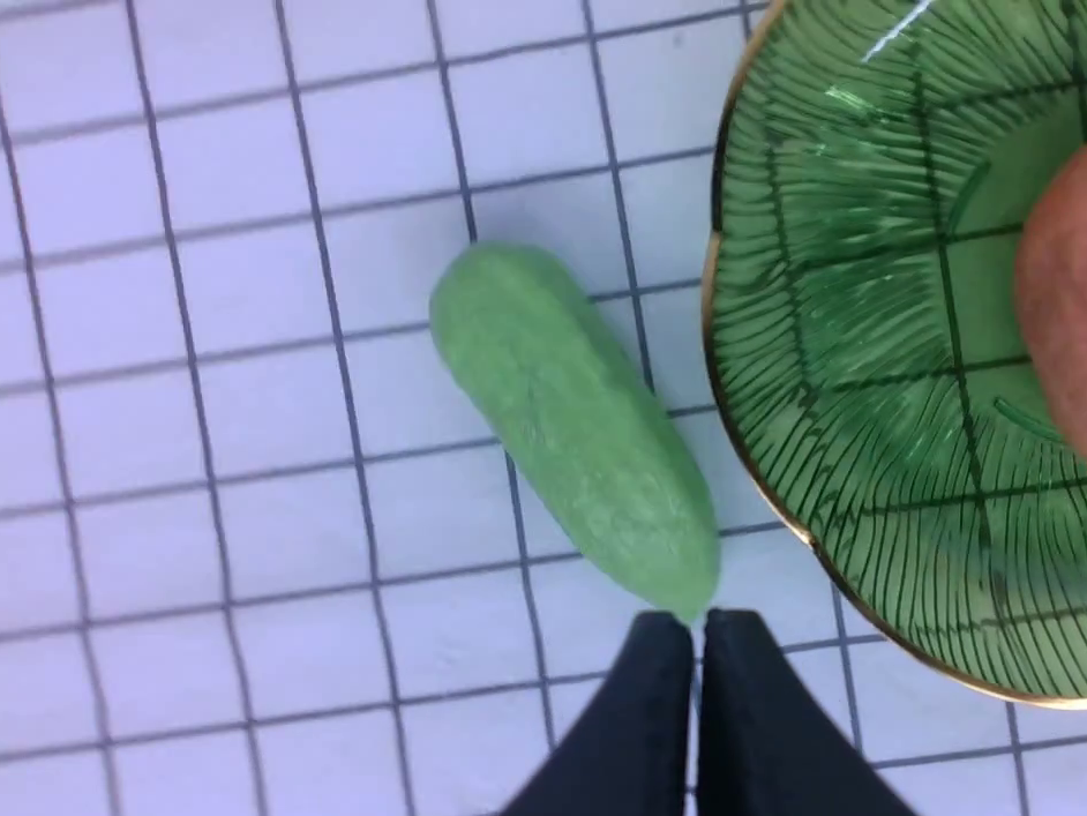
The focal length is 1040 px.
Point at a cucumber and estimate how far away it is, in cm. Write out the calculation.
Pixel: (537, 361)
Edges: (522, 476), (646, 388)
Span in the image = sqrt((646 - 522)^2 + (476 - 388)^2) = 152 px
True span ≈ 4.3 cm
Depth = focal length * true span / span in the image = 1040 * 4.3 / 152 = 29.4 cm
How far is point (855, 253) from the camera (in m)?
0.318
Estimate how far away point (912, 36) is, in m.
0.304
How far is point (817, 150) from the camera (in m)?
0.309
